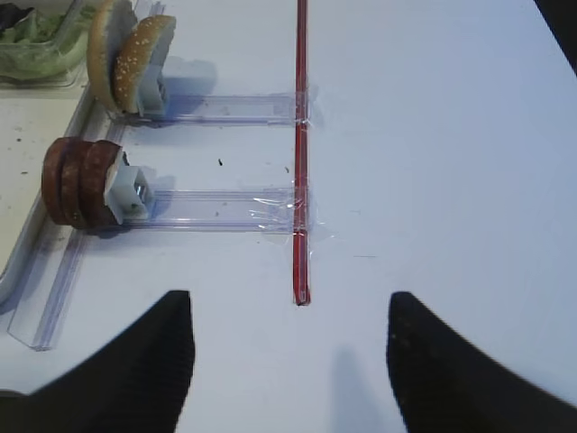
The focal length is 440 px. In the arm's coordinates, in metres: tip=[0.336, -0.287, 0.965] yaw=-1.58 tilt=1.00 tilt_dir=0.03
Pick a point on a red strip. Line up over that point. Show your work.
Red strip: pixel (301, 290)
Where the gripper would land: (304, 429)
Error right in the image ≈ 0.000 m
Error up in the image ≈ 0.086 m
Image right, in the arm's axes = (cos(yaw), sin(yaw)) = (cos(-1.58), sin(-1.58)) = (-0.009, -1.000)
Image up, in the arm's axes = (-sin(yaw), cos(yaw)) = (1.000, -0.009)
Move = error right × image right + error up × image up = 0.000 × (-0.009, -1.000) + 0.086 × (1.000, -0.009) = (0.086, -0.001) m
Target = tip + move = (0.336, -0.287) + (0.086, -0.001) = (0.422, -0.288) m
Distance to move = √(0.086² + (-0.001)²) = 0.086 m
Lined up already (within 0.02 m)? 0.086 ≥ 0.02, so no
